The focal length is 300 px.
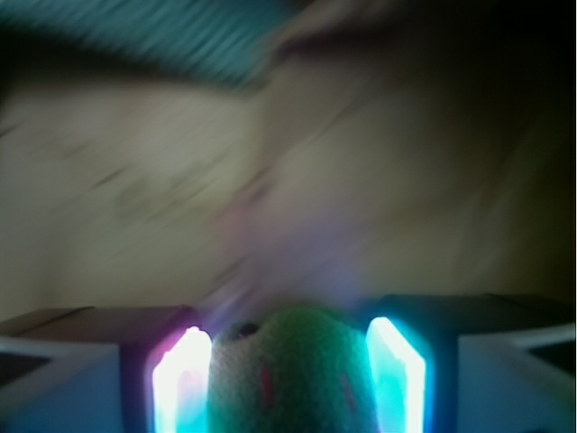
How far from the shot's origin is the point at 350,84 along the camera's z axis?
93 millimetres

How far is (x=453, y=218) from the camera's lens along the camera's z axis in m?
0.09

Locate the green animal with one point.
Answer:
[294,373]

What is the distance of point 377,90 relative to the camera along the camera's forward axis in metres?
0.09
